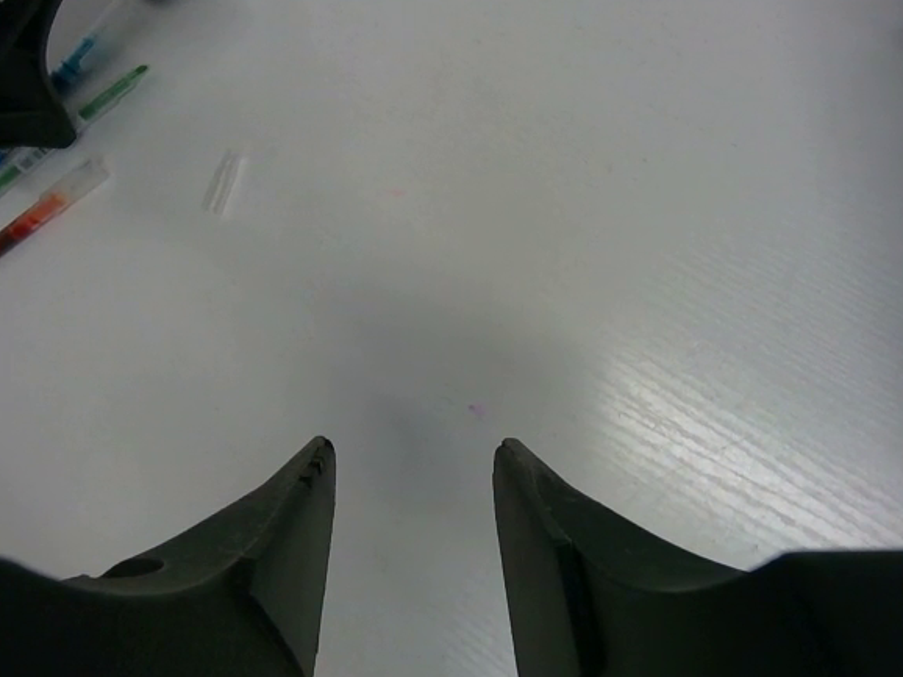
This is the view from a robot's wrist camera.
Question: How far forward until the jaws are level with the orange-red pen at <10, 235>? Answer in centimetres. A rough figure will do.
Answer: 20 centimetres

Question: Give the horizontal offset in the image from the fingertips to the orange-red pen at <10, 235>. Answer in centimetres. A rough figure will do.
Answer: 23 centimetres to the left

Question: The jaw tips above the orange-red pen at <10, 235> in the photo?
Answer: no

